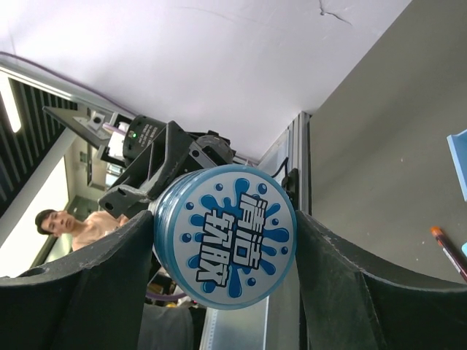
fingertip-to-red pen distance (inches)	11
